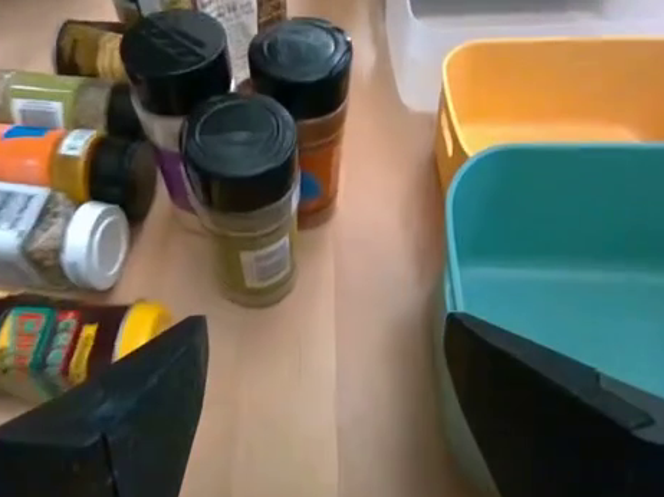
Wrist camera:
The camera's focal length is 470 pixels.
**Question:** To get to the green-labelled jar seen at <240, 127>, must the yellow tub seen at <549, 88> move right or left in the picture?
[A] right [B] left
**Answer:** B

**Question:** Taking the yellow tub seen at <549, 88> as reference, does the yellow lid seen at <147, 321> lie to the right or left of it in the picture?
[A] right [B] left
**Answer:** B

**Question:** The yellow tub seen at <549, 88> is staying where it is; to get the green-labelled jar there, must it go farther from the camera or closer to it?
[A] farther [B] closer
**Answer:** A

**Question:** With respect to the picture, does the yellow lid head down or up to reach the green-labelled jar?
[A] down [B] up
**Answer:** B

